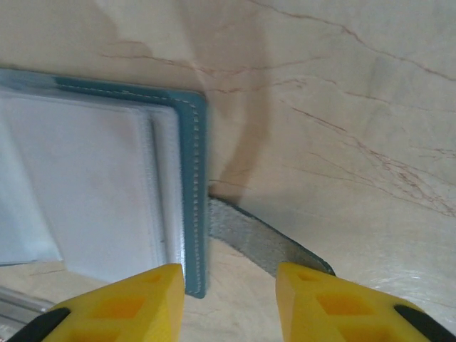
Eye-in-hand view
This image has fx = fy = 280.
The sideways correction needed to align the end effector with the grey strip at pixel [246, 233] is 0.7 cm right.
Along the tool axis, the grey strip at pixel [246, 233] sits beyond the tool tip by 2.1 cm.
